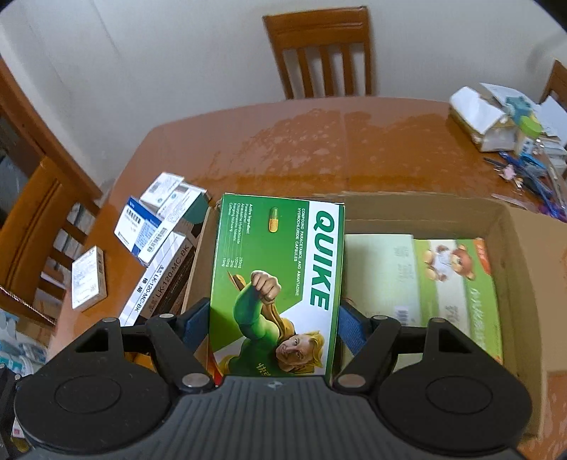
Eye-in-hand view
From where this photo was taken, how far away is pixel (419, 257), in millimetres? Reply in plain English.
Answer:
The distance from the camera to pixel (419, 257) is 231 mm.
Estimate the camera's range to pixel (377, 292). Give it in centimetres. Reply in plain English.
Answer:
Looking through the camera, pixel (377, 292) is about 21.8 cm away.
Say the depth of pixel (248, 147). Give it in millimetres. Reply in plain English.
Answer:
The camera is separated from pixel (248, 147) by 457 mm.
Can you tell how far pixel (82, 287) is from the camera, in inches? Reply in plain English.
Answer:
The depth of pixel (82, 287) is 13.6 in.
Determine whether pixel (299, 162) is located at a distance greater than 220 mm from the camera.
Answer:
Yes.
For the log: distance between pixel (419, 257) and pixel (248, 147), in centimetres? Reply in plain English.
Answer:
The distance separating pixel (419, 257) and pixel (248, 147) is roughly 35.1 cm.
